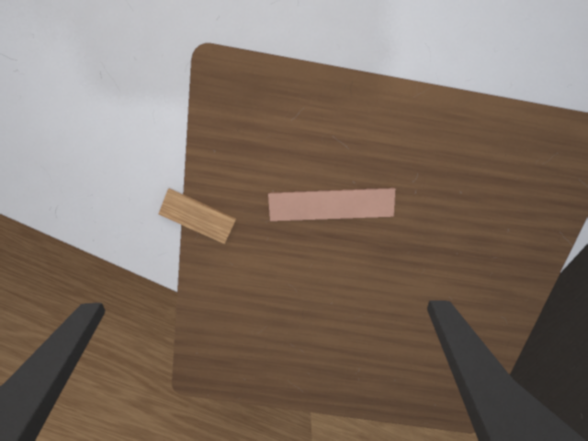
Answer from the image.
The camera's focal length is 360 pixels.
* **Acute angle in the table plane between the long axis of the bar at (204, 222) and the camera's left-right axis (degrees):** 27 degrees
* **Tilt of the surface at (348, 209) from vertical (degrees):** 90 degrees
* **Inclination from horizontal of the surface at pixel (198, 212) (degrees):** 0 degrees
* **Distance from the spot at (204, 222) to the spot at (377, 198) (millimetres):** 177mm
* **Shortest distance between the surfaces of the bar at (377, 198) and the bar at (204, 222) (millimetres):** 35mm
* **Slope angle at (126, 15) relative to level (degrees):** 0 degrees
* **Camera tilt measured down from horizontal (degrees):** 69 degrees
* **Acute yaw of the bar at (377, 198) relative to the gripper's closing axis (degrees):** 2 degrees
